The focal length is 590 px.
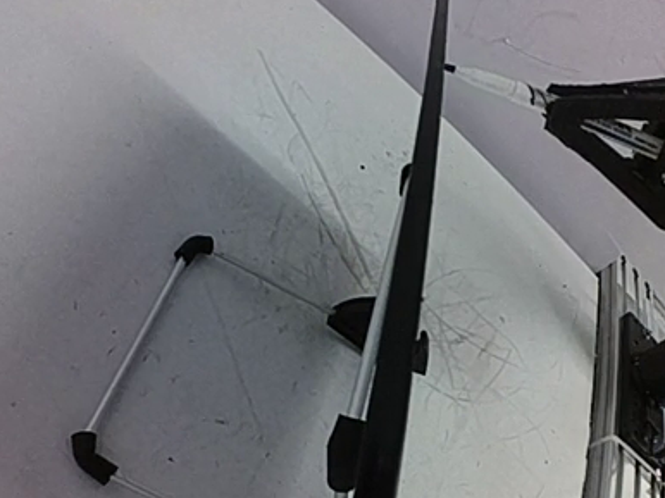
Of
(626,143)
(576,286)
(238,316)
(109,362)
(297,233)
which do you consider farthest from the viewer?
(576,286)

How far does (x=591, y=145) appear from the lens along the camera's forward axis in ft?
0.823

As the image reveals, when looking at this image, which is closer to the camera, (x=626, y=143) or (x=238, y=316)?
(x=626, y=143)

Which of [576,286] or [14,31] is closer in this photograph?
[14,31]

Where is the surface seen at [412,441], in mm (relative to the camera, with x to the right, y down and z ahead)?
(50, 123, 357)

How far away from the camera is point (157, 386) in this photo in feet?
0.914

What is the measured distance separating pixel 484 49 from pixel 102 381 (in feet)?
1.815

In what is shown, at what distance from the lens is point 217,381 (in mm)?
301

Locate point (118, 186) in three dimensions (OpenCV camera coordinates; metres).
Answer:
(-0.128, -0.037, 0.334)

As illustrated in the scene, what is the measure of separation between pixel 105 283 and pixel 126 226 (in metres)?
0.041

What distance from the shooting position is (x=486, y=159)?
26.24 inches

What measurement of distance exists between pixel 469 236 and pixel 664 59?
1.019 ft

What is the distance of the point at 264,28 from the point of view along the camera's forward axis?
0.539 metres

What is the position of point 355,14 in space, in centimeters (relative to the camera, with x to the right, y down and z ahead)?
(2.6, -28.2, 67.0)

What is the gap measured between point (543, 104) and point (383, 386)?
207mm

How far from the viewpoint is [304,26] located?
1.929ft

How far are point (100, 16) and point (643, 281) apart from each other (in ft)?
2.258

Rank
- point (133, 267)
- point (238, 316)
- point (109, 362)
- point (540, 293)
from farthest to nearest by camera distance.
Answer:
point (540, 293)
point (238, 316)
point (133, 267)
point (109, 362)

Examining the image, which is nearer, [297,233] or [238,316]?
[238,316]

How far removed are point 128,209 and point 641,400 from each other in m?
0.506

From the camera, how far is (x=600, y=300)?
65.1cm

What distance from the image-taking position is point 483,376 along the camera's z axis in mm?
435

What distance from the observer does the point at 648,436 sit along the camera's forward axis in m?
0.499
